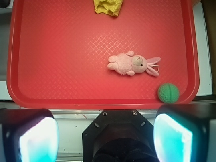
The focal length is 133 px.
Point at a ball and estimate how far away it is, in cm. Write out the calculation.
Location: (168, 92)
Opposite edges: (157, 93), (179, 93)
Apparent size = 179 - 157 = 22 px
Real size ~ 4.2 cm
Distance from the camera = focal length * real size / apparent size = 133 * 4.2 / 22 = 25.4 cm
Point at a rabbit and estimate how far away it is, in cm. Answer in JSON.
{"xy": [131, 64], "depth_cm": 26.0}
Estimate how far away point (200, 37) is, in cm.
29.0
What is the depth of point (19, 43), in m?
0.299
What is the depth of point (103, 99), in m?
0.281
